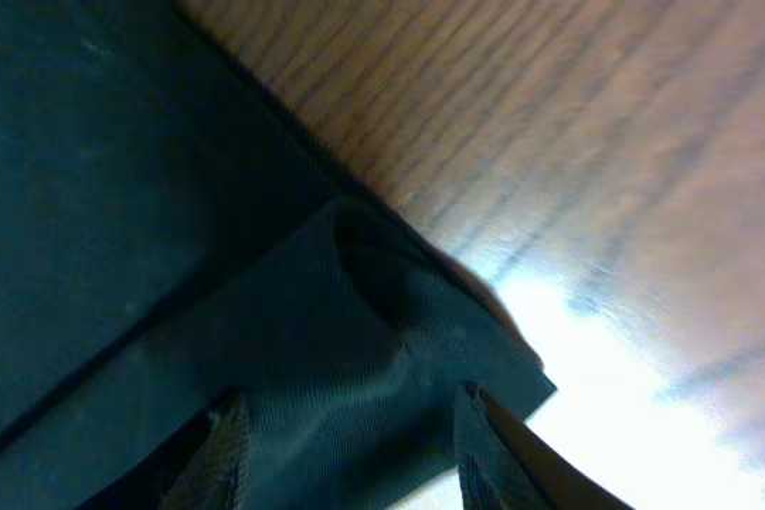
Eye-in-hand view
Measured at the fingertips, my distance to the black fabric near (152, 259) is 7.1 cm.
